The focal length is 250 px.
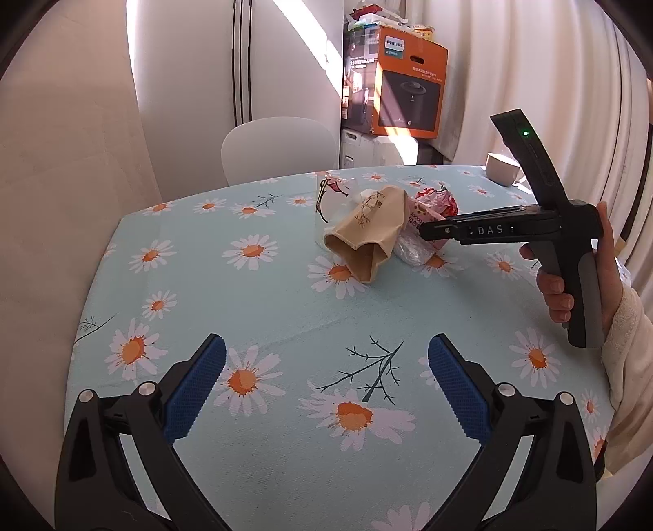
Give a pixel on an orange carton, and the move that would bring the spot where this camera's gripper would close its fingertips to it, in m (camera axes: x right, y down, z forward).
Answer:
[412, 98], offset (0.404, -0.812, 0.797)

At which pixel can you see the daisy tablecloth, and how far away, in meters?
(245, 311), 0.200 meters

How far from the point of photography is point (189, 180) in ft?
3.273

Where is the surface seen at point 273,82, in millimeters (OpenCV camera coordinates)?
(-233, -812, 879)

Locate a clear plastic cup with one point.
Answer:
(327,200)

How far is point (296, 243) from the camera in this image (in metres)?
0.277

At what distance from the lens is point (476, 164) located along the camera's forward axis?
1014 mm

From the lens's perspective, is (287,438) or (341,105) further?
(341,105)

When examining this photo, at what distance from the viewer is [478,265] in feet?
0.842

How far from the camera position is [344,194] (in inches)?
9.59

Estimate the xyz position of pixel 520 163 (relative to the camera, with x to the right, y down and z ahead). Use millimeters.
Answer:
(145, -76, 134)

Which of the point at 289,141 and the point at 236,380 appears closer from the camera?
the point at 236,380

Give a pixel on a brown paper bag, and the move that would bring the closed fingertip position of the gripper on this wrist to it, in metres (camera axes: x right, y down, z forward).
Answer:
(367, 228), offset (0.036, -0.066, 0.078)

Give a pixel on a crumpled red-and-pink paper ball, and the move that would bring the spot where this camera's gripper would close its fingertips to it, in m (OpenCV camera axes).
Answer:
[437, 200], offset (0.146, -0.120, 0.168)

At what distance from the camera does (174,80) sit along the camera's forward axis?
2.265 feet

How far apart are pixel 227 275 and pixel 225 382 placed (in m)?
0.114

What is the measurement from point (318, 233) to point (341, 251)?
0.227 ft

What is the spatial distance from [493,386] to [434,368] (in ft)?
0.121

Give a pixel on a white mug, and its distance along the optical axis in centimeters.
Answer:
(502, 169), 49.5 centimeters

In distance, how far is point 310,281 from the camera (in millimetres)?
231

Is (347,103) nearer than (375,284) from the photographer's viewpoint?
No

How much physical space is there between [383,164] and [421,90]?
438mm

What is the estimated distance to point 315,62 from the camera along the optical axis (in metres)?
0.894
